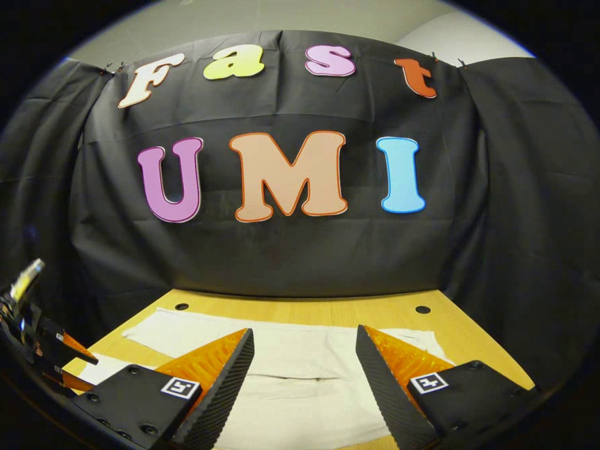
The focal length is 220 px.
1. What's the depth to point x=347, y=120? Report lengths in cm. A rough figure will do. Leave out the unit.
51
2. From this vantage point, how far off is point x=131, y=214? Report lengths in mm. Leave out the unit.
534
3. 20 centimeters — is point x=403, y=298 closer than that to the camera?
Nope.
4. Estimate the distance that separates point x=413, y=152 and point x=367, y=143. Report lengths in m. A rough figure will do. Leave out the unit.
0.14
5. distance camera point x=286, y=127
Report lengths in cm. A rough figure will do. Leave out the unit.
51
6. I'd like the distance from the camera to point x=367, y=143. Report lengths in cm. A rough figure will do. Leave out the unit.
52
